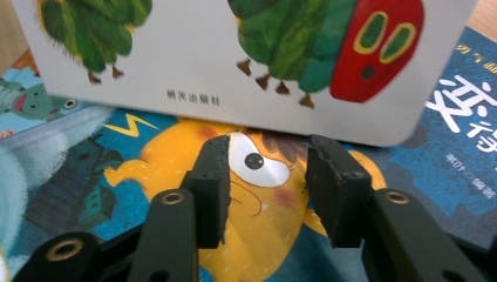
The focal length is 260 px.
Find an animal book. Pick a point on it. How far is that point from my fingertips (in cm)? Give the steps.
Where the fingertips would meet: pixel (268, 155), depth ≈ 11.2 cm
Animal book: pixel (320, 67), depth ≈ 10.1 cm
Ahead = object depth - fingertip depth = 10.1 - 11.2 = -1.1 cm
Right of the fingertips ≈ 2.0 cm
Down from the fingertips ≈ -3.6 cm
Distance = √(ahead² + right² + down²) = √((-1.1)² + 2.0² + (-3.6)²) = 4.3 cm
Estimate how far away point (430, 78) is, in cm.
9.7
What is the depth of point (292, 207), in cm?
10.5
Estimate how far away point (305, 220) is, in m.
0.102
